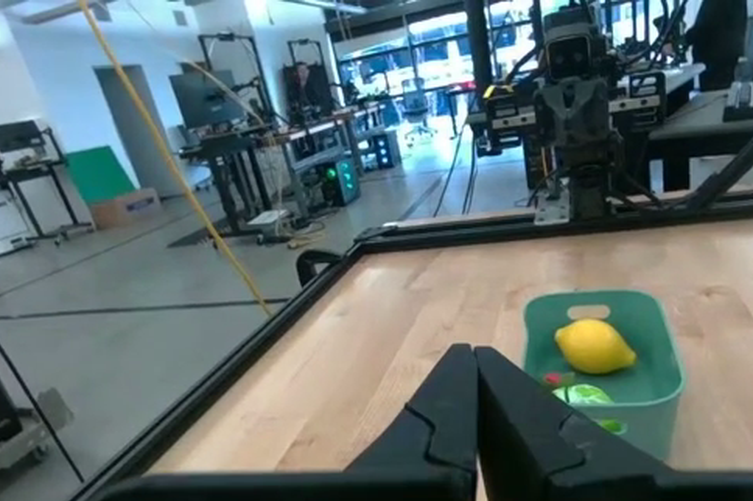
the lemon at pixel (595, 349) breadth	0.05m
